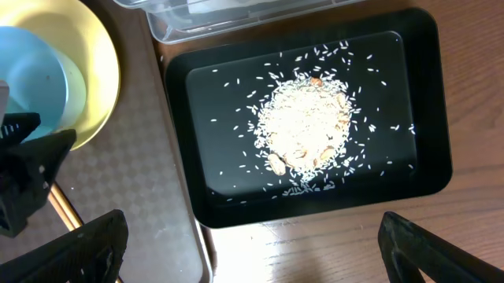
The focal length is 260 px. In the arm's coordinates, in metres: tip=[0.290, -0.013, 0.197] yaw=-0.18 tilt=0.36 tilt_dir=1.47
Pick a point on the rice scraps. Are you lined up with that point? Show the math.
Rice scraps: at (303, 129)
Where the gripper would land: (256, 158)
Offset right in the picture ~ 0.054 m
Offset up in the picture ~ 0.035 m
Picture right, in the arm's axes = (cos(yaw), sin(yaw)) = (cos(-0.18), sin(-0.18)) = (0.984, -0.179)
Picture up, in the arm's axes = (-sin(yaw), cos(yaw)) = (0.179, 0.984)
Move = offset right * picture right + offset up * picture up = 0.054 * (0.984, -0.179) + 0.035 * (0.179, 0.984) = (0.059, 0.025) m
Target = tip + move = (0.290, -0.013) + (0.059, 0.025) = (0.349, 0.012) m
Length of the move = sqrt(0.059**2 + 0.025**2) = 0.064 m
Lined up (within 0.02 m)? 0.064 >= 0.02, so no
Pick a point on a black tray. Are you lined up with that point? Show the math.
Black tray: at (426, 189)
Where the gripper would land: (256, 158)
Offset right in the picture ~ 0.182 m
Offset up in the picture ~ -0.028 m
Picture right, in the arm's axes = (cos(yaw), sin(yaw)) = (cos(-0.18), sin(-0.18)) = (0.984, -0.179)
Picture up, in the arm's axes = (-sin(yaw), cos(yaw)) = (0.179, 0.984)
Move = offset right * picture right + offset up * picture up = 0.182 * (0.984, -0.179) + (-0.028) * (0.179, 0.984) = (0.174, -0.060) m
Target = tip + move = (0.290, -0.013) + (0.174, -0.060) = (0.464, -0.073) m
Length of the move = sqrt(0.174**2 + (-0.060)**2) = 0.184 m
Lined up (within 0.02 m)? 0.184 >= 0.02, so no
